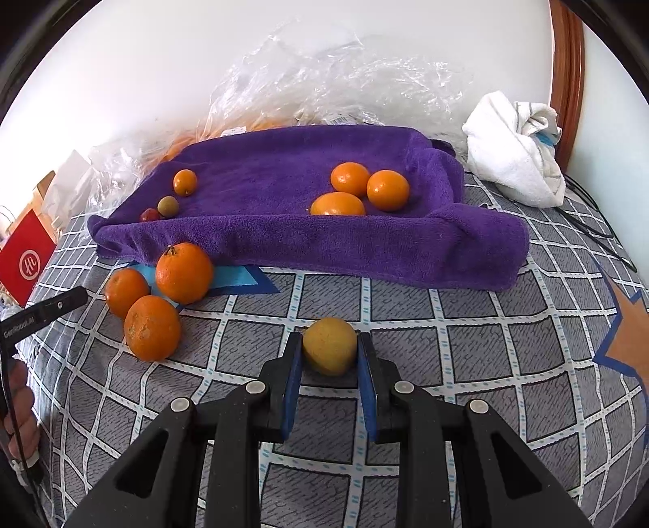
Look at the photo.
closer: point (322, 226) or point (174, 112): Point (322, 226).
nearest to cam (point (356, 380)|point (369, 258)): Point (356, 380).
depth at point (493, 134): 201 mm.
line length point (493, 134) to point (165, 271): 335 mm.
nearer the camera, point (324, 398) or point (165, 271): Point (324, 398).
